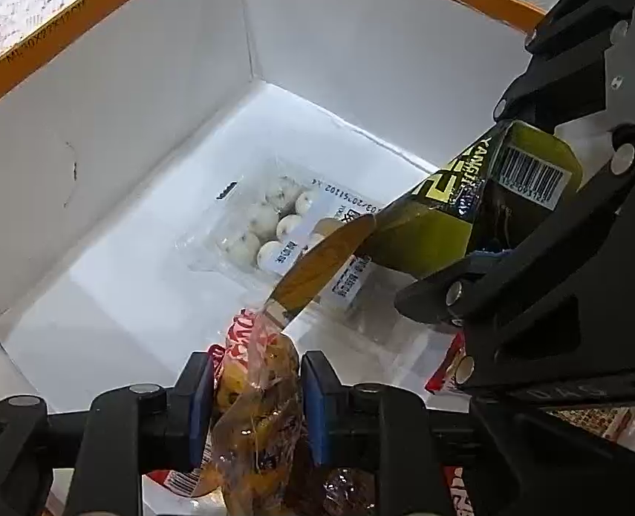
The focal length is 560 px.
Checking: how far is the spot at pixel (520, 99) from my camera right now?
6.1 in
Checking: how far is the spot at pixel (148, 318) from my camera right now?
9.4 in
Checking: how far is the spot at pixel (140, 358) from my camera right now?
9.0 in
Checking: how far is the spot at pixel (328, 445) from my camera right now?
4.0 in
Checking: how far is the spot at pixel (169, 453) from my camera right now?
3.8 in
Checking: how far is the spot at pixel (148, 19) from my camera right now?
8.7 in
